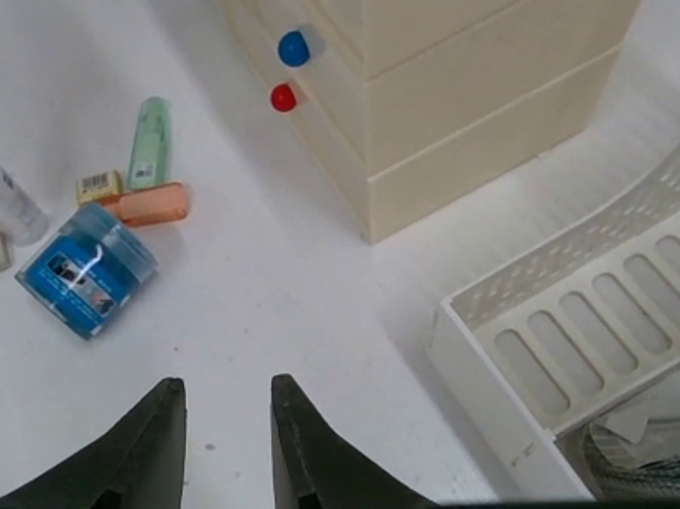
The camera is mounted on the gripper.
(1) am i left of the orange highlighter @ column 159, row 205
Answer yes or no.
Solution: no
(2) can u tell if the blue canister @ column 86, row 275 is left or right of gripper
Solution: left
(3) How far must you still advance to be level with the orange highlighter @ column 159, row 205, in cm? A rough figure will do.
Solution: 28 cm
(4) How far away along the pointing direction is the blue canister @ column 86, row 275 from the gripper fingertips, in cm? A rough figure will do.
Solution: 20 cm
